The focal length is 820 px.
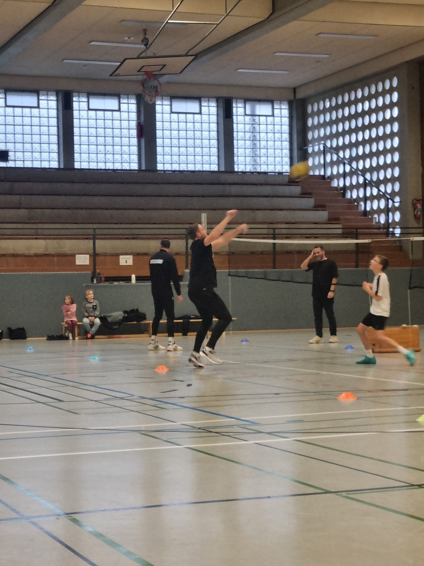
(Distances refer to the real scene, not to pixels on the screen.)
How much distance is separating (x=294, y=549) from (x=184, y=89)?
25349 mm

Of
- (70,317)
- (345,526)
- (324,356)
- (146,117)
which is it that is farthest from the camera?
(146,117)

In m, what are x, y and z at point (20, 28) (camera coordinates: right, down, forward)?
(-4.66, -6.19, 19.94)

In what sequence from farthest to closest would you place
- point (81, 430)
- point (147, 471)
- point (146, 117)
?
point (146, 117) > point (81, 430) > point (147, 471)

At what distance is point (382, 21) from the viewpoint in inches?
792

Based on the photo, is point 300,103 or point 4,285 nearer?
point 4,285

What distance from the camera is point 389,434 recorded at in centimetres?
553

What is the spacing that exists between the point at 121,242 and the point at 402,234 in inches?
322

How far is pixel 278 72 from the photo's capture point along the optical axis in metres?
25.7

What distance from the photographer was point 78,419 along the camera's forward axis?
6.45 meters

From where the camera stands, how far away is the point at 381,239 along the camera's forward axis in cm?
1953

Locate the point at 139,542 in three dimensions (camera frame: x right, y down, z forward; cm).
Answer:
(-28, 102, 322)

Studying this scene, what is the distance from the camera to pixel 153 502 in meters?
3.85

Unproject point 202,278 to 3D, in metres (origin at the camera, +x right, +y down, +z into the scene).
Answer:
(-0.12, -0.06, 10.39)

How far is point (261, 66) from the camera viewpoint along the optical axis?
24.9 m

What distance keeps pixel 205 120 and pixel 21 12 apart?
10.3 m

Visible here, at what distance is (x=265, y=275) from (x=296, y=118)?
9.84 meters

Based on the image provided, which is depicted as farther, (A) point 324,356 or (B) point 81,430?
(A) point 324,356

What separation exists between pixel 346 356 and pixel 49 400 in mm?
5828

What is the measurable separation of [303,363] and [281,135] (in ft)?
62.2

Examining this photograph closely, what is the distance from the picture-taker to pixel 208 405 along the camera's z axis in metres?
7.12

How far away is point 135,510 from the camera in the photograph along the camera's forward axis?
146 inches

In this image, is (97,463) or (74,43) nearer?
(97,463)
